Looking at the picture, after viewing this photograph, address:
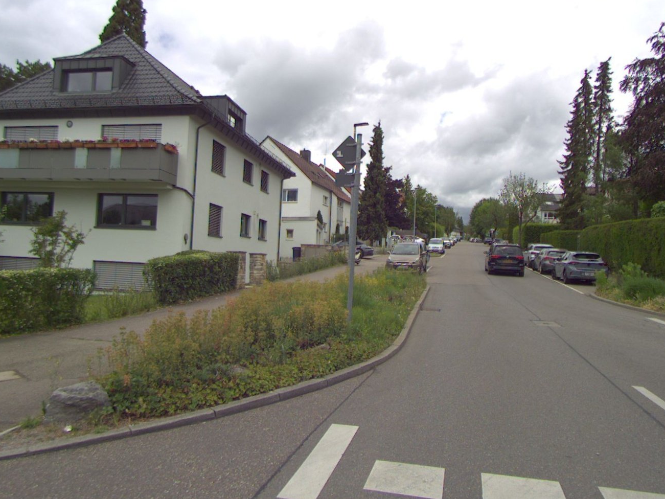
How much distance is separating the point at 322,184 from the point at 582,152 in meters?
25.3

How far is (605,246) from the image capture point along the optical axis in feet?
92.6

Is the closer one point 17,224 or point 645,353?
point 645,353

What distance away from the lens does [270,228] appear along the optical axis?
3134cm

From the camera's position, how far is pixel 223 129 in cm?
2278

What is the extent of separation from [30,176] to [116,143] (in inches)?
188

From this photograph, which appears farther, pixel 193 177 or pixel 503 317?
pixel 193 177

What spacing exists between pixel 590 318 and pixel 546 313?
0.90m

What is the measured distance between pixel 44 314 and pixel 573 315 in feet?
37.2

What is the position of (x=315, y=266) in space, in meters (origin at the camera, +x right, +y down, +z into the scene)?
(-0.88, 0.80, 25.19)

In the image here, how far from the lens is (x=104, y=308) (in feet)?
35.2

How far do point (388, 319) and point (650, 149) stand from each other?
40.8 m

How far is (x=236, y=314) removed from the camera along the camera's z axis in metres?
6.67

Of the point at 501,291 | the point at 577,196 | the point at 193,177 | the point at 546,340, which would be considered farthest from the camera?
the point at 577,196

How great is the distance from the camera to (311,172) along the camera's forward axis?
52239 mm

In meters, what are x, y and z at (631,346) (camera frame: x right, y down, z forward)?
(4.72, 1.48, 8.26)

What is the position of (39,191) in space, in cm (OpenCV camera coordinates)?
(-1541, -293, 2562)

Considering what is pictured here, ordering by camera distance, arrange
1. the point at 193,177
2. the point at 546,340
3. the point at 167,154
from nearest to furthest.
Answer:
the point at 546,340 < the point at 167,154 < the point at 193,177

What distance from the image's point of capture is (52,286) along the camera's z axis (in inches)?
376

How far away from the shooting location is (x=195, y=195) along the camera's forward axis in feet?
68.7

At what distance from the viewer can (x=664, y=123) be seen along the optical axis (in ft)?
133

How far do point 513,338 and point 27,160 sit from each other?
19.2m
